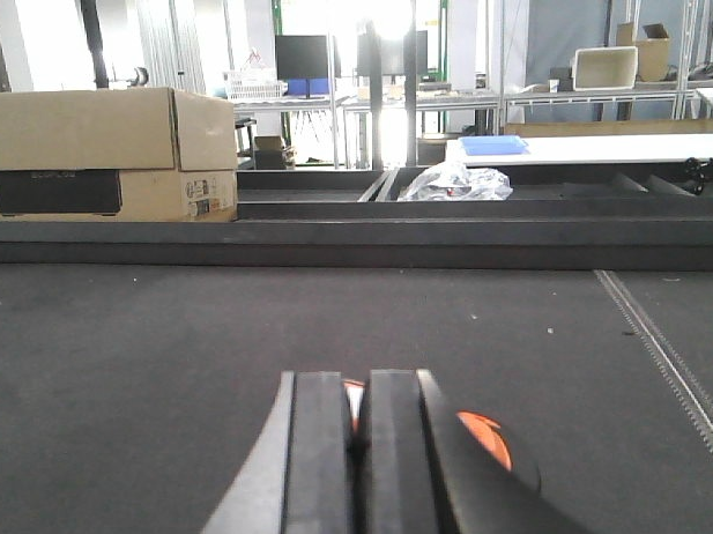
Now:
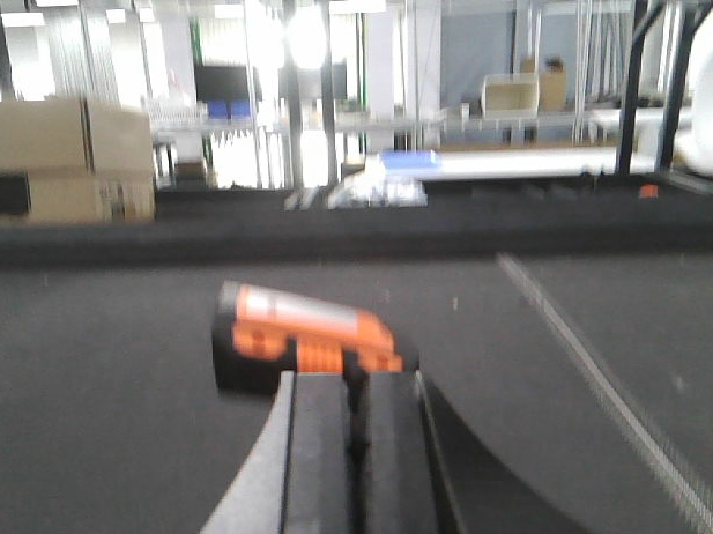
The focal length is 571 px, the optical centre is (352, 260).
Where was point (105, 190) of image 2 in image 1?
[192, 187]
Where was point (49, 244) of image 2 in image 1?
[138, 241]
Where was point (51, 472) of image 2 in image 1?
[139, 509]
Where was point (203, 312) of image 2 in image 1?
[285, 326]
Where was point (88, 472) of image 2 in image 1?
[174, 513]
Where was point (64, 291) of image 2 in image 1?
[151, 292]
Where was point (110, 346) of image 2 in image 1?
[195, 360]
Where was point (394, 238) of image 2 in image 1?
[481, 248]
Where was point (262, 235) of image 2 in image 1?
[344, 239]
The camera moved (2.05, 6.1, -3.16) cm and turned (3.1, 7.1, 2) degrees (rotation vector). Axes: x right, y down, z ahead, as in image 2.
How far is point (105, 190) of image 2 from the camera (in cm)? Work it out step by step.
Match in image 1: (192, 187)
Lens distortion: small
Without the rotation = (192, 187) rotated by (-3.1, -7.1, -2) degrees = (112, 223)
Parallax in y = 223 - 190 = 33 px
Pixels from centre = 223 - 260 = -37 px
Depth = (focal length * move down - pixels from centre * move ahead) / parallax = (571 * 6.1 - (-37) * (-3.16)) / 33 = (3483.1 - 116.92) / 33 = 3366.18 / 33 = 102.0 cm
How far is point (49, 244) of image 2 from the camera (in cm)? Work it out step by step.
Match in image 1: (138, 241)
Lens distortion: small
Without the rotation = (138, 241) rotated by (-3.1, -7.1, -2) degrees = (53, 281)
Parallax in y = 281 - 244 = 37 px
Pixels from centre = 281 - 260 = 21 px
Depth = (focal length * move down - pixels from centre * move ahead) / parallax = (571 * 6.1 - 21 * (-3.16)) / 37 = (3483.1 - (-66.36)) / 37 = 3549.46 / 37 = 95.9 cm
